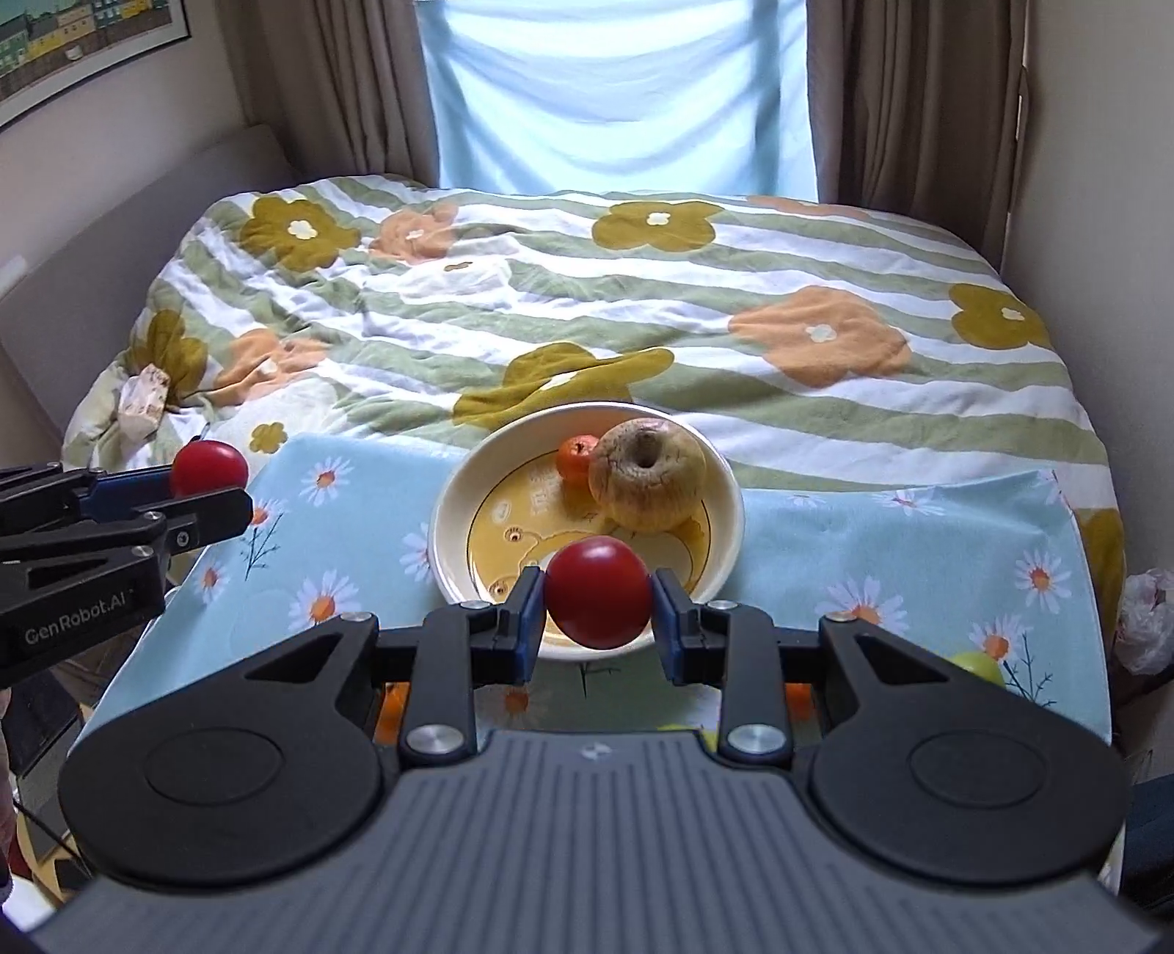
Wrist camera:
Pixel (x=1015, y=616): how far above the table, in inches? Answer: Its height is 0 inches.
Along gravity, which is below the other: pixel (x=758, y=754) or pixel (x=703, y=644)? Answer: Pixel (x=703, y=644) is lower.
